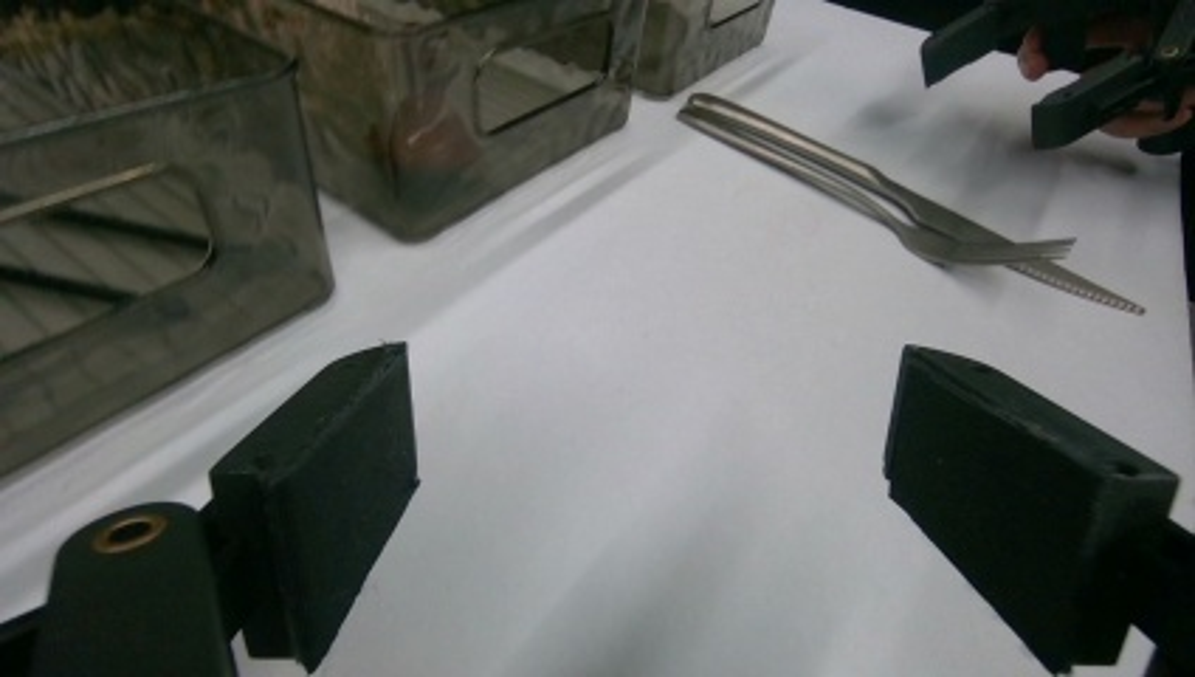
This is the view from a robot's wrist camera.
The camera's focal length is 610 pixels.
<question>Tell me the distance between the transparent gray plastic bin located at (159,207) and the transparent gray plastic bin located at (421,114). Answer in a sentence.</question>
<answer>distance from the transparent gray plastic bin located at (159,207) to the transparent gray plastic bin located at (421,114) is roughly 110 mm</answer>
